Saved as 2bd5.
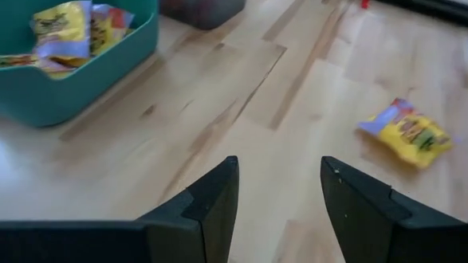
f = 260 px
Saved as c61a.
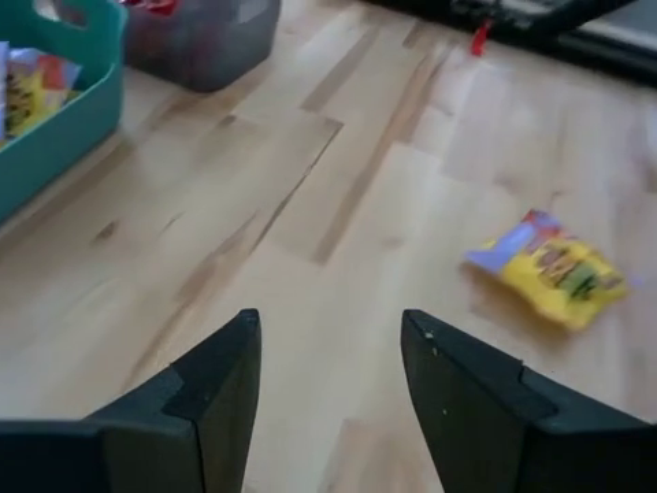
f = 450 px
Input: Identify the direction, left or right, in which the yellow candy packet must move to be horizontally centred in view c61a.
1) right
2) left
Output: 2
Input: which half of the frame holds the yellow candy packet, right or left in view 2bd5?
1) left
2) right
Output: 2
